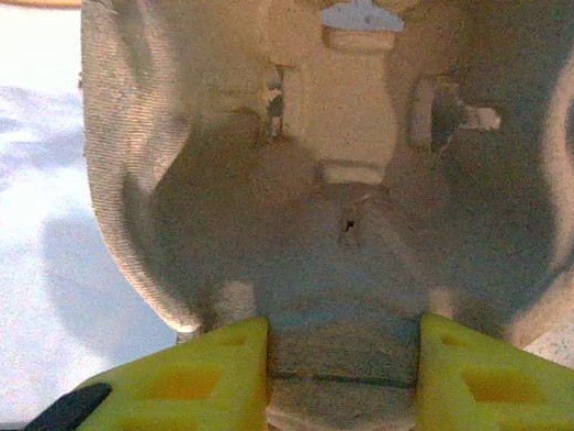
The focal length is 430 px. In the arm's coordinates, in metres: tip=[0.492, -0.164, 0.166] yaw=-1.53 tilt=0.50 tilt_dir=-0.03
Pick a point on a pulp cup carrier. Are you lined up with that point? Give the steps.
Pulp cup carrier: at (358, 197)
Going straight down, the gripper lands at: (341, 341)
Error right in the image ≈ 0.006 m
Error up in the image ≈ 0.032 m
Image right, in the arm's axes = (cos(yaw), sin(yaw)) = (cos(-1.53), sin(-1.53)) = (0.041, -0.999)
Image up, in the arm's axes = (-sin(yaw), cos(yaw)) = (0.999, 0.041)
Move = error right · image right + error up · image up = 0.006 · (0.041, -0.999) + 0.032 · (0.999, 0.041) = (0.032, -0.005) m
Goal = tip + move = (0.492, -0.164) + (0.032, -0.005) = (0.524, -0.169) m
Distance to move = √(0.032² + (-0.005)²) = 0.032 m
Lined up (within 0.02 m)? 0.032 ≥ 0.02, so no
